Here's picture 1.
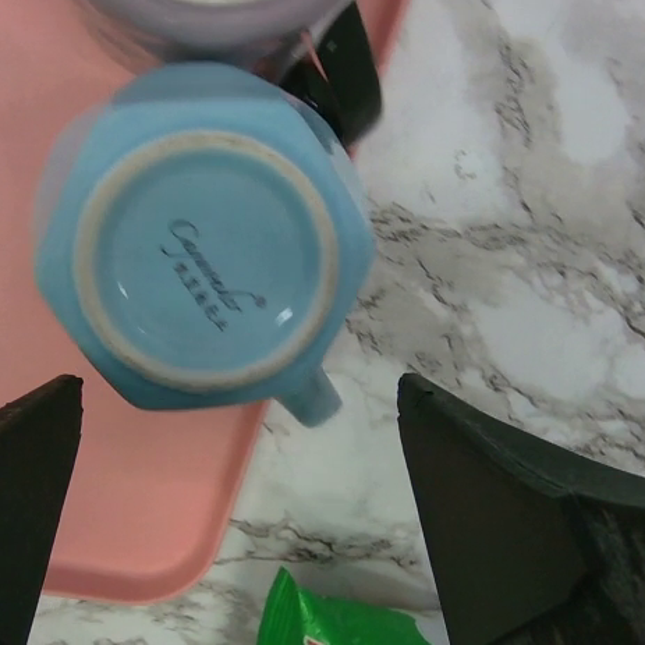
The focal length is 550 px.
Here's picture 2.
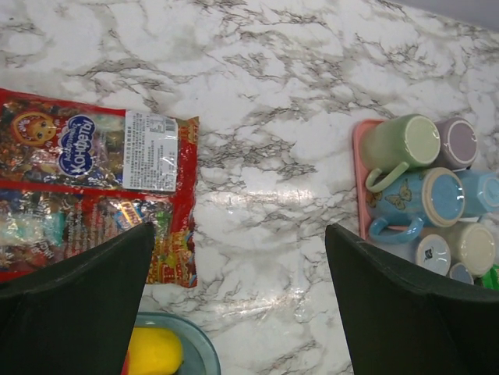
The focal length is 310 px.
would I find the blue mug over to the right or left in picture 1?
left
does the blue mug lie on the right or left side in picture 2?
right
